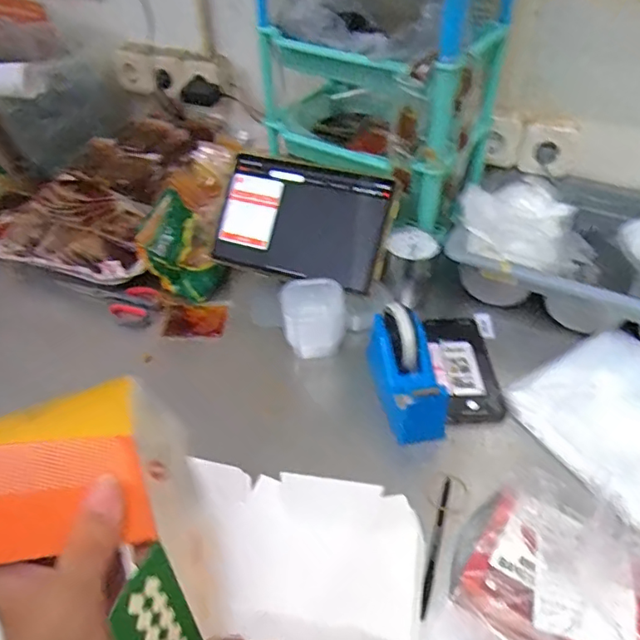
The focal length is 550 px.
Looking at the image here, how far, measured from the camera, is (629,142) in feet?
2.913

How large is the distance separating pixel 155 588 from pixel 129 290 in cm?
66.8

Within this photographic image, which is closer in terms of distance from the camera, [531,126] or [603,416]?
[603,416]

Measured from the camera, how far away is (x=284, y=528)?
565 mm

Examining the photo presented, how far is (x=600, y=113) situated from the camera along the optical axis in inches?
34.54

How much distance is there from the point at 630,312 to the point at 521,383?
183 mm

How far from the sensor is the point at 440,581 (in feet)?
1.740

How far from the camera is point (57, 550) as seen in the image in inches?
8.70

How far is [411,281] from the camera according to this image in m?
0.780

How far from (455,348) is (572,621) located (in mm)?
362

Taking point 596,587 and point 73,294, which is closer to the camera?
point 596,587

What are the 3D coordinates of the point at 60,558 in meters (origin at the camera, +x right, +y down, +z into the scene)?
(-0.106, 0.097, 0.222)

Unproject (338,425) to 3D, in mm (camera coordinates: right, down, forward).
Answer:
(27, 155, 800)

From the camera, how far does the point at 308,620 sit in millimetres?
524

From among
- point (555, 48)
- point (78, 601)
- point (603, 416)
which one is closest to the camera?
point (78, 601)

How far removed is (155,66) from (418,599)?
3.559 ft

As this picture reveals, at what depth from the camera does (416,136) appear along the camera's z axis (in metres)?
0.716

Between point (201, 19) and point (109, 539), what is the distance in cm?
103.3

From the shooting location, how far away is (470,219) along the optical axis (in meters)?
0.826

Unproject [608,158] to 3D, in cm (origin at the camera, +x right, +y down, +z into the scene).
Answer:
(48.0, -26.9, 91.2)

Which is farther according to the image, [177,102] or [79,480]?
[177,102]

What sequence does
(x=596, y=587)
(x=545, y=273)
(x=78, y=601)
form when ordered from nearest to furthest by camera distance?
1. (x=78, y=601)
2. (x=596, y=587)
3. (x=545, y=273)

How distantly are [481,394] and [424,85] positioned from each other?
1.285 feet
